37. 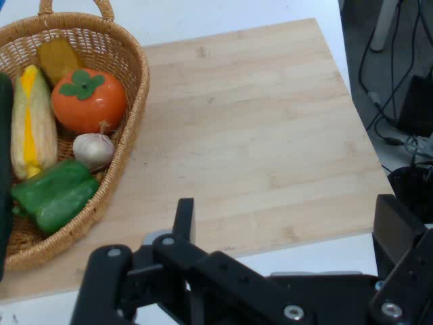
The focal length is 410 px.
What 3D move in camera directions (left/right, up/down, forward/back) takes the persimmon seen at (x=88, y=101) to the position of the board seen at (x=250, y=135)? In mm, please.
Right by 201mm, then down by 37mm, then forward by 50mm.
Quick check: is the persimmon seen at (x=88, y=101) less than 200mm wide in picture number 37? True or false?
True.
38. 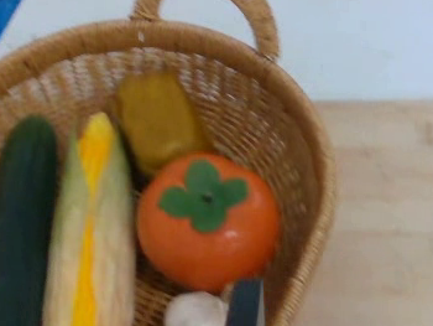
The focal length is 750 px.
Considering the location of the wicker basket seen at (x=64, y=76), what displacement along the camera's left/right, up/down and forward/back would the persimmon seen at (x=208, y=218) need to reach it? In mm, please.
Left by 118mm, then up by 104mm, then forward by 99mm.
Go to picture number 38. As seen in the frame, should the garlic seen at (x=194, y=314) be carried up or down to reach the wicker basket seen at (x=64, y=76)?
Up.
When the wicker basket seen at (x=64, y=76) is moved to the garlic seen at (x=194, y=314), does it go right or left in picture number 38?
Right.
